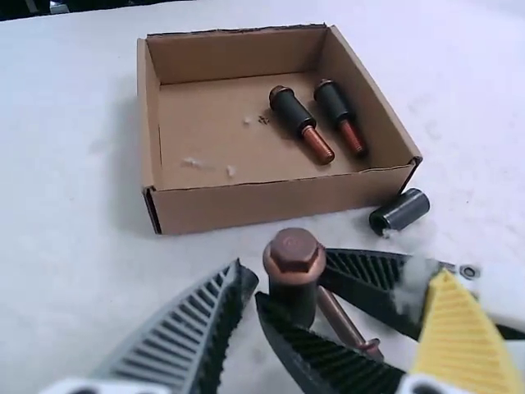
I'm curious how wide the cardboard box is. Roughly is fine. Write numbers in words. sixteen centimetres
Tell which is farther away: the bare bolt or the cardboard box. the cardboard box
